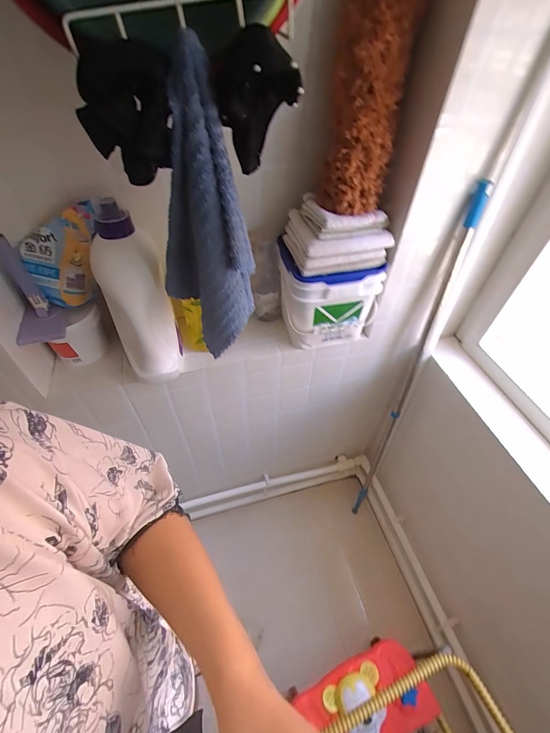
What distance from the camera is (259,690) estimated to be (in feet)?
0.722

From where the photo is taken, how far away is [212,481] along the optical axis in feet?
3.695

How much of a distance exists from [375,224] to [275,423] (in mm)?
617

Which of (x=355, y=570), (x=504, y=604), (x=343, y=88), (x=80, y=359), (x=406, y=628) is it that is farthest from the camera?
(x=355, y=570)

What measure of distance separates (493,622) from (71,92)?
4.539 ft

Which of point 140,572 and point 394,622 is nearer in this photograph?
point 140,572

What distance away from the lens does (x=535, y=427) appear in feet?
2.631

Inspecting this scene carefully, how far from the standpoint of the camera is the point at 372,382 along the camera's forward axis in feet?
3.286

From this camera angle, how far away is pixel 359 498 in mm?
1374

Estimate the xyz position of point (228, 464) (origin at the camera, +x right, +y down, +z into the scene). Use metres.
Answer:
(-0.152, 0.324, 1.104)

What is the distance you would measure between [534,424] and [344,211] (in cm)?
67.8

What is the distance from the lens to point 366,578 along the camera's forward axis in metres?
1.196

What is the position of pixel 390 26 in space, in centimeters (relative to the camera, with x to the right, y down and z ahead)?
(14.7, -43.5, 42.8)

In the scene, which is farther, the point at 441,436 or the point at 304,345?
the point at 441,436

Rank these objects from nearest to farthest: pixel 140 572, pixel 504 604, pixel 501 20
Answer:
pixel 140 572 → pixel 501 20 → pixel 504 604

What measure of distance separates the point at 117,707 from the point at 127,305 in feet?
1.707

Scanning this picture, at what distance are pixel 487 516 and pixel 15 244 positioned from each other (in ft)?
4.368

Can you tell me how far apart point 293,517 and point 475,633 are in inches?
24.90

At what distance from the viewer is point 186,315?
687mm

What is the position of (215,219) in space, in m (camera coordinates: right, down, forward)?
(-0.078, -0.191, 0.437)

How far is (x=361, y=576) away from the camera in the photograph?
120.8 cm

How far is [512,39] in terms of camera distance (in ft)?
1.425

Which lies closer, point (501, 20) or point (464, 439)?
point (501, 20)
